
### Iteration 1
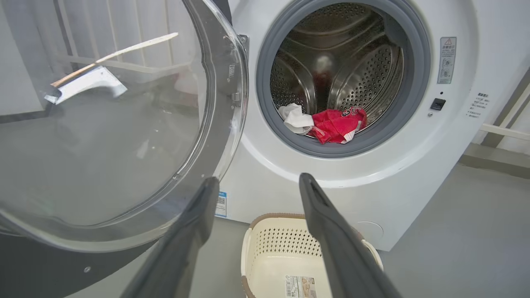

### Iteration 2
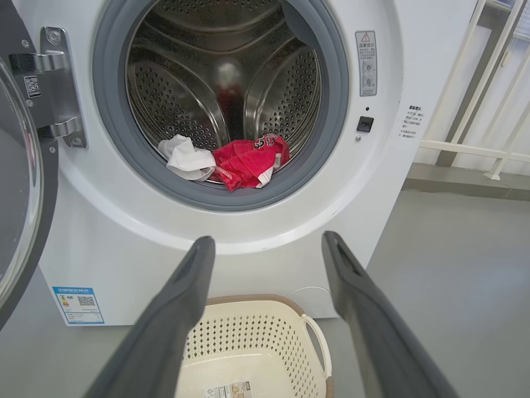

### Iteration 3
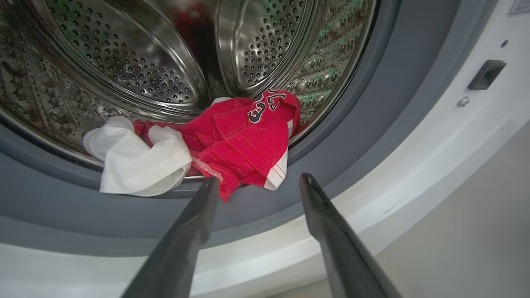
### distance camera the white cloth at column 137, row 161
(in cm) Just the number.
17.1

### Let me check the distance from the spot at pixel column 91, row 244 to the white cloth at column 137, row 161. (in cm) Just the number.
6.7

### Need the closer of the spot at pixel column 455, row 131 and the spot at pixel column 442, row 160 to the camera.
spot at pixel column 455, row 131

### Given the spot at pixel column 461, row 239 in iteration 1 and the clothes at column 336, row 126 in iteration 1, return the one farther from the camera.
spot at pixel column 461, row 239 in iteration 1

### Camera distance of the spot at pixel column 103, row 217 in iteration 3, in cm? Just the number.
15.6

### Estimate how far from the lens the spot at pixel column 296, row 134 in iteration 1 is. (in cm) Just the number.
48.2

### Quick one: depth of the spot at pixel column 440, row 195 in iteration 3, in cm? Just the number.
17.6

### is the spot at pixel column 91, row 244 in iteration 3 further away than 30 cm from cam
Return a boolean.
false

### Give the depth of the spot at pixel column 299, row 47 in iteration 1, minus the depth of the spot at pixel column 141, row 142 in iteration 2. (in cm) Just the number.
23.8

